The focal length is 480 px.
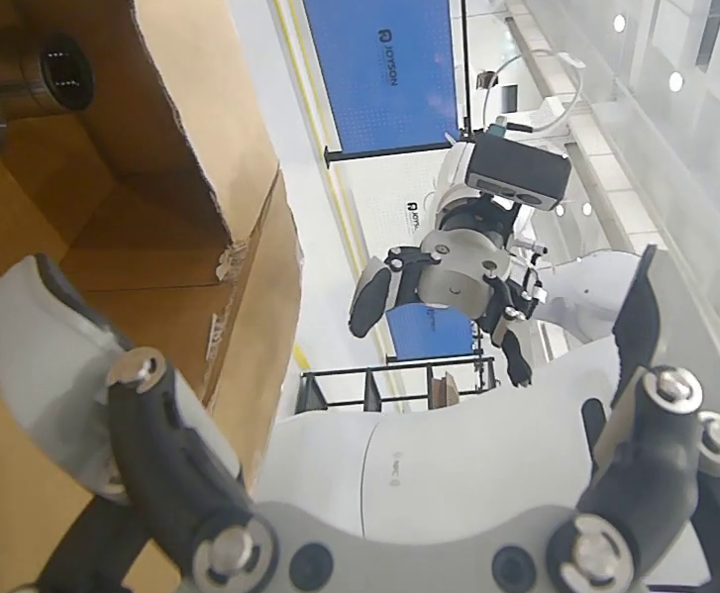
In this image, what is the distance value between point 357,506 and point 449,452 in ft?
0.372

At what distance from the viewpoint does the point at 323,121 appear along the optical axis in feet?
11.205

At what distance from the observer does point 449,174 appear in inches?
17.50

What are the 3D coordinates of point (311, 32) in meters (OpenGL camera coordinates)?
(-0.326, 1.697, -2.912)

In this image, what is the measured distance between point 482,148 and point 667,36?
6775mm

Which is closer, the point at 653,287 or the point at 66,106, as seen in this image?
the point at 653,287

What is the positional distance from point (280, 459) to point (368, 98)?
10.080ft

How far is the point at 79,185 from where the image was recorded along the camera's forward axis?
1.311 feet

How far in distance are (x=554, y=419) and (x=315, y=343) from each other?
9.302 ft

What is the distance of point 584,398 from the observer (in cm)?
48.6

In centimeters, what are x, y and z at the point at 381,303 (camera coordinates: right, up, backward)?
(1.6, -0.5, -33.9)

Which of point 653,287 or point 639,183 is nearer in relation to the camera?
point 653,287

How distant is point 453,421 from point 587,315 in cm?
23.1

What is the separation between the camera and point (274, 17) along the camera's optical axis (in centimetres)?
279.4

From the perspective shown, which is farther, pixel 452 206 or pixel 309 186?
pixel 309 186

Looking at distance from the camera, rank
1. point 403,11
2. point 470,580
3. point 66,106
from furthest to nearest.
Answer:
1. point 403,11
2. point 66,106
3. point 470,580

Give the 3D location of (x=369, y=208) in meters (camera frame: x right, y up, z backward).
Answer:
(0.081, 0.744, -3.998)

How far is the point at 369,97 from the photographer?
10.607 ft

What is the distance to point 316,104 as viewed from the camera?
10.889ft

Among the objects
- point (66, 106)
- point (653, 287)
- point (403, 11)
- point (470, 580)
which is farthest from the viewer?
point (403, 11)

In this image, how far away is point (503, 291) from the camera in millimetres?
341

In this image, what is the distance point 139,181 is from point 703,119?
6.596m

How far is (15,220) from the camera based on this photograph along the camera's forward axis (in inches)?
13.33
